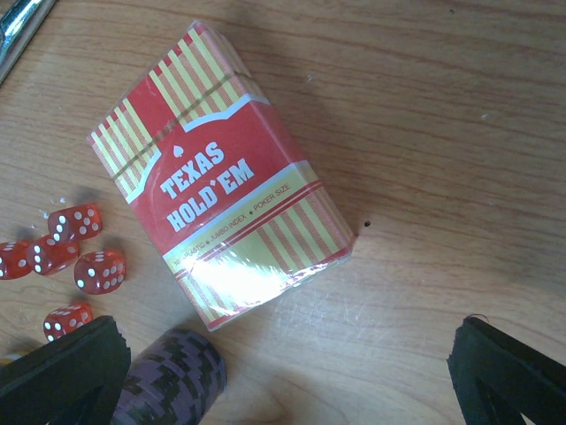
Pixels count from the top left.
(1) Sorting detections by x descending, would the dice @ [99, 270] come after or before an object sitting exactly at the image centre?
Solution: After
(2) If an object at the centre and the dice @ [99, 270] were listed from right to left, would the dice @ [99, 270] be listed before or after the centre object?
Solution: After
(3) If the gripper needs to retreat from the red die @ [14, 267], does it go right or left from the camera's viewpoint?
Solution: Right
